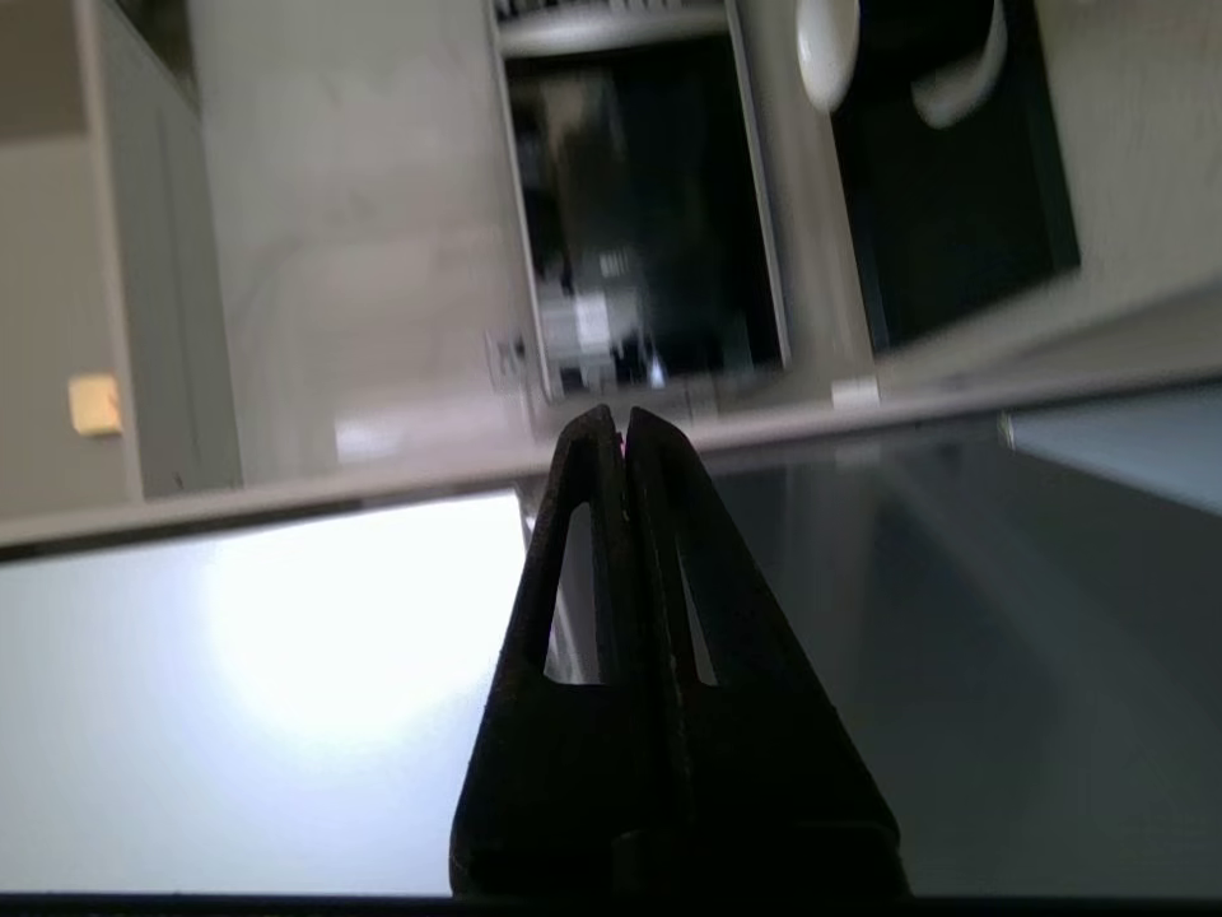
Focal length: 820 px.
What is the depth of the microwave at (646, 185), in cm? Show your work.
True size ≈ 26.8 cm
Opposite edges: (518, 203), (761, 169)
Size in the image = sqrt((761 - 518)^2 + (203 - 169)^2) = 245 px
Distance = focal length * true size / size in the image = 820 * 26.8 / 245 = 89.7 cm
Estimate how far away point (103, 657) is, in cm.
61.1
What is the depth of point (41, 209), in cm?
129.6
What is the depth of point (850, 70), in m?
0.498
